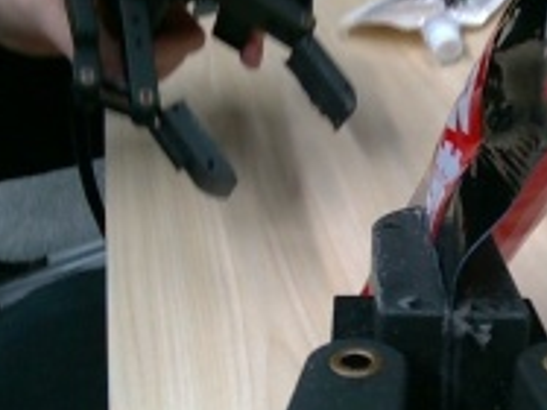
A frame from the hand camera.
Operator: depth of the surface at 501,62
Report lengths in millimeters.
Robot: 84mm
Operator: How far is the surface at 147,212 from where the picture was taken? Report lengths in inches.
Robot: 13.5in
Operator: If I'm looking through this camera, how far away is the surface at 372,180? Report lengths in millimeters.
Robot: 306mm
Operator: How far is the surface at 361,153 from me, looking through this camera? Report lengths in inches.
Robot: 12.7in
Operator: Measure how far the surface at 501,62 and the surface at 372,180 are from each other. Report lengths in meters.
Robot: 0.223m
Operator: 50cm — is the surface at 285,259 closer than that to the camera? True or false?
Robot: true
